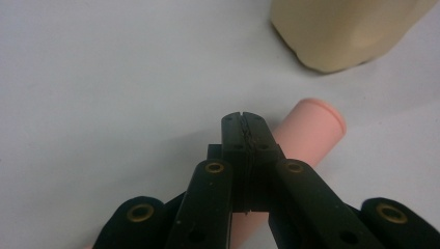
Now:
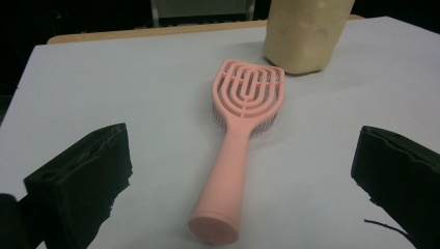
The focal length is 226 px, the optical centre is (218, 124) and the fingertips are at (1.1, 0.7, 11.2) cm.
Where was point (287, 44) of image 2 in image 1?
[321, 21]
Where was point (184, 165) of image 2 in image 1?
out of view
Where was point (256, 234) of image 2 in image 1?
out of view
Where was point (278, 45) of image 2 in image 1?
[301, 17]
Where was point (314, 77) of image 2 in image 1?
[360, 73]
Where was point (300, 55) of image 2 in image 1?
[344, 45]
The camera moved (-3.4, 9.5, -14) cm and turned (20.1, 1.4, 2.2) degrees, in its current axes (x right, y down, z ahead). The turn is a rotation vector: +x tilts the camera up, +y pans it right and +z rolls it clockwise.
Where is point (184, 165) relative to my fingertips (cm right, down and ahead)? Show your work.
Match in image 1: out of view, so can't triangulate
Depth by eye: about 19.5 cm
Right of the camera = (x - centre x) * depth / focal length = (184 - 218) * 19.5 / 226 = -2.9 cm
Down from the camera = (y - centre y) * depth / focal length = (165 - 124) * 19.5 / 226 = 3.5 cm
From the fingertips = (right, down, depth) - fingertips = (-2.9, 3.5, 19.5) - (1.1, 0.7, 11.2) = (-4.0, 2.8, 8.3) cm
Between the fingers? no
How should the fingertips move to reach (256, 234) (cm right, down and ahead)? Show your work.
Match in image 1: out of view, so can't triangulate
Depth by eye: about 15.5 cm
Right of the camera: about 2.6 cm
Down from the camera: about 7.7 cm
From the fingertips = (right, down, depth) - fingertips = (2.6, 7.7, 15.5) - (1.1, 0.7, 11.2) = (1.5, 7.0, 4.3) cm
Between the fingers? no
